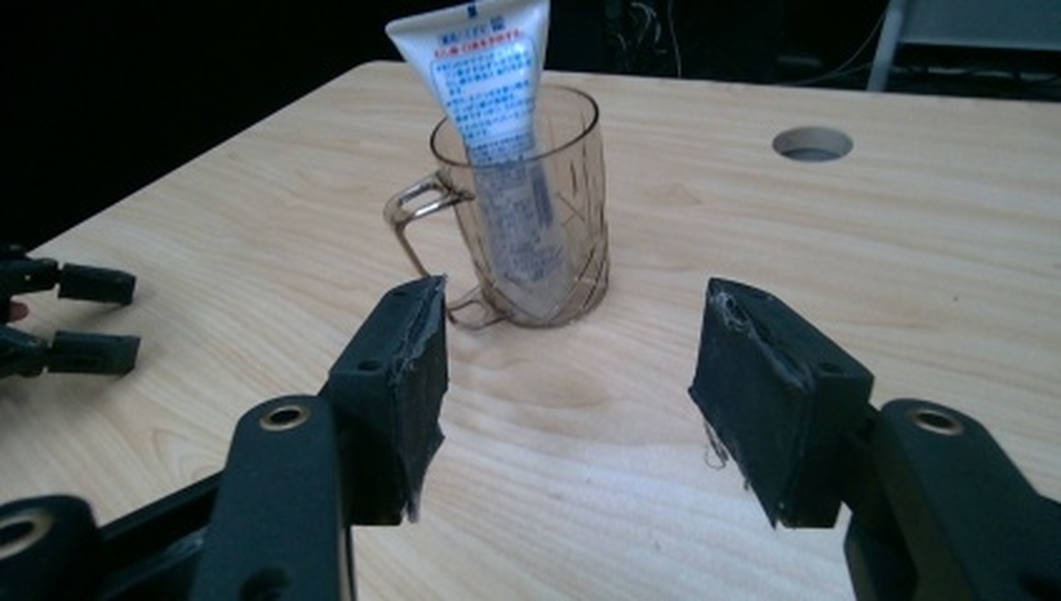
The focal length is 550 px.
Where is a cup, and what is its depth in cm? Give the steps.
Position in the image: (524, 201)
Edge pixels: (386, 213), (603, 204)
Size in the image = sqrt((603 - 386)**2 + (213 - 204)**2) = 217 px
True size ~ 9.9 cm
Depth = focal length * true size / size in the image = 550 * 9.9 / 217 = 25.1 cm
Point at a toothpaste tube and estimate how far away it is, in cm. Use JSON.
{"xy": [474, 43], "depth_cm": 20.8}
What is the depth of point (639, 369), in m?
0.26
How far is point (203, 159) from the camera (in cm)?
55.6
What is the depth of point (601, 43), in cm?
160.0
